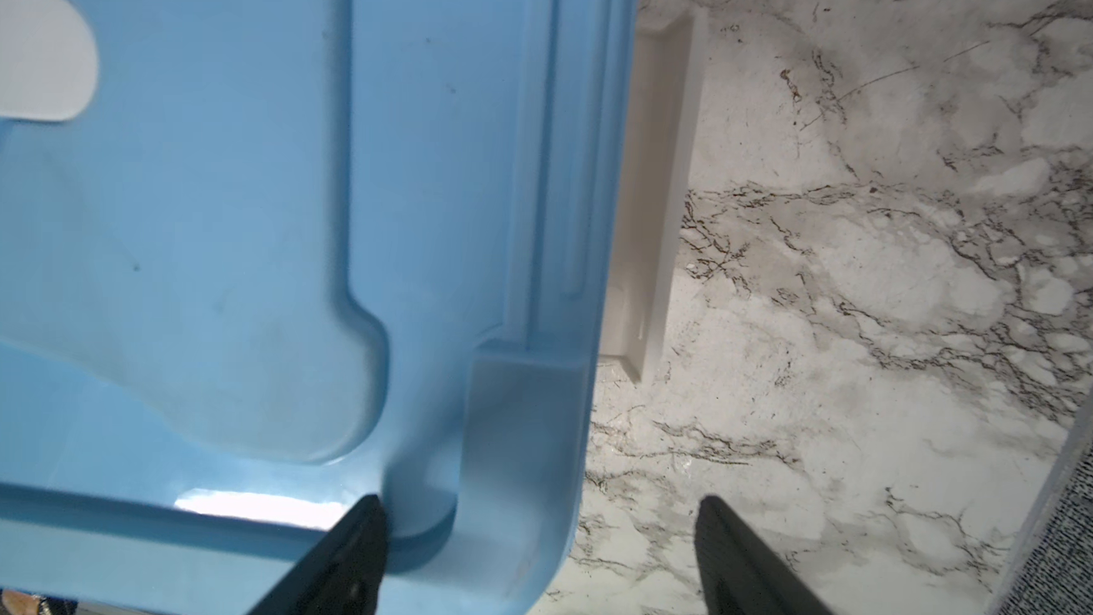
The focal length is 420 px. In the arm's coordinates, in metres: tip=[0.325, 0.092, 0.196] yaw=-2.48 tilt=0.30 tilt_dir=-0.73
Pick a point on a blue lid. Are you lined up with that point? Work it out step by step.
Blue lid: at (285, 267)
Spot straight below the gripper: (540, 521)
Error right in the picture ~ -0.057 m
Error up in the picture ~ 0.053 m
Picture right, in the arm's axes = (cos(yaw), sin(yaw)) = (cos(-2.48), sin(-2.48)) = (-0.789, -0.614)
Picture up, in the arm's axes = (-sin(yaw), cos(yaw)) = (0.614, -0.789)
Move = error right * picture right + error up * picture up = -0.057 * (-0.789, -0.614) + 0.053 * (0.614, -0.789) = (0.078, -0.007) m
Goal = tip + move = (0.325, 0.092) + (0.078, -0.007) = (0.403, 0.085) m
Length of the move = sqrt(0.078**2 + (-0.007)**2) = 0.078 m
Lined up (within 0.02 m)? 0.078 >= 0.02, so no
